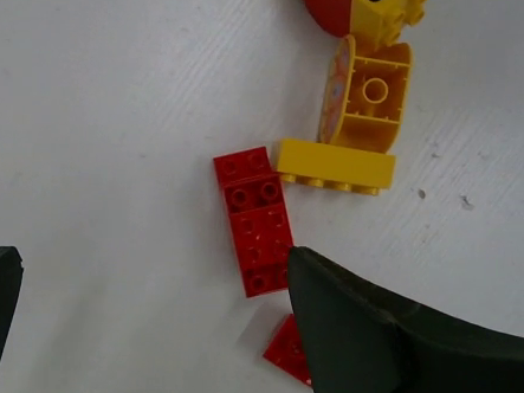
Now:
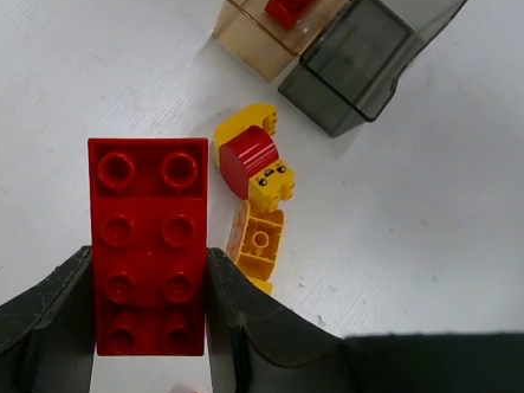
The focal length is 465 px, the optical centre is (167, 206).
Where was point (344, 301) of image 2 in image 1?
[504, 172]
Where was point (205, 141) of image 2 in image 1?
moved
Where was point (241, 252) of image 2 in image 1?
[346, 114]
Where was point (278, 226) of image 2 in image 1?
[403, 66]
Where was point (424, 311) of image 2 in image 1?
out of view
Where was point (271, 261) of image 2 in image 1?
[393, 121]
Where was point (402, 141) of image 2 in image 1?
out of view
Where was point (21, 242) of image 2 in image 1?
[40, 137]
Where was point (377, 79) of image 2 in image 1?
out of view
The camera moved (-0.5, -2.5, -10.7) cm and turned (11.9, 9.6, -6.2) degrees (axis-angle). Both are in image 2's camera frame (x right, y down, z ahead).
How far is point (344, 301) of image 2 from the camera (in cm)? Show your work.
In image 1: (504, 172)
Lens distortion: small
Without the rotation = (504, 172) rotated by (-11.9, -9.6, 6.2) degrees = (397, 297)
Disparity in x = 397 - 344 = 53 px
Pixels from centre = 397 - 167 = 230 px
Depth = (focal length * move right - pixels from centre * move ahead) / disparity = (465 * (-0.5) - 230 * (-10.7)) / 53 = (-232.5 - (-2461)) / 53 = 2228.5 / 53 = 42.0 cm
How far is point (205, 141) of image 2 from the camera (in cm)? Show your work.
In image 1: it moved, so can't triangulate
Depth ~ 12.2 cm
